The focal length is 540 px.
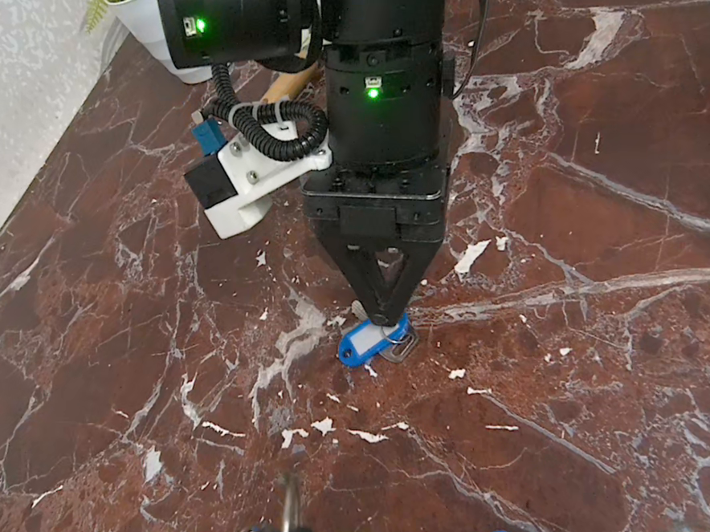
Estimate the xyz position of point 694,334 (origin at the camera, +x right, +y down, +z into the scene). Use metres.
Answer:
(0.160, 0.030, 0.285)

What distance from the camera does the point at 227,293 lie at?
40.8cm

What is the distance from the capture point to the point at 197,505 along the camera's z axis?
322 millimetres

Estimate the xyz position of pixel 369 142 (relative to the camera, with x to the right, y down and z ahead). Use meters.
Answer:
(0.005, -0.054, 0.256)

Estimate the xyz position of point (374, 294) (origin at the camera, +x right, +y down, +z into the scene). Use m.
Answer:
(0.009, 0.015, 0.314)

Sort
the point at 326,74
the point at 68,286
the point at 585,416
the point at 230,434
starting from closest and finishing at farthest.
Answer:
the point at 326,74, the point at 585,416, the point at 230,434, the point at 68,286

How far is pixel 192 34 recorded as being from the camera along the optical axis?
0.702 feet

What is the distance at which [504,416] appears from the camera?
29.3cm

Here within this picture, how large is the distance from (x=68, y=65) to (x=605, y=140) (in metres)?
0.69

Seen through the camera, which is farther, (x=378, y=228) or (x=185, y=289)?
(x=185, y=289)

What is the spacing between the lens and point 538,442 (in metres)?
0.28

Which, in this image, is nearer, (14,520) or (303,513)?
(303,513)

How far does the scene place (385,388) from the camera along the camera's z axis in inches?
12.70

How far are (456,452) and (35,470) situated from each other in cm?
30.8

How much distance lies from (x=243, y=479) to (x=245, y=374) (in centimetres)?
6.6

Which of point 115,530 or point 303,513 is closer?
point 303,513

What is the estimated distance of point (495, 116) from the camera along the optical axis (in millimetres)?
409

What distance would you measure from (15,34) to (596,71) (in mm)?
677

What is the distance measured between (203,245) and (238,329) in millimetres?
97

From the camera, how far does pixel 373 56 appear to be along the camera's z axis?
23.5cm

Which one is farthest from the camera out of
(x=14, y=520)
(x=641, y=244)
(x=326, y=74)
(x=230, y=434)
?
(x=14, y=520)

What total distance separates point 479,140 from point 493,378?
171 mm

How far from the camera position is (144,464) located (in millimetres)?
351
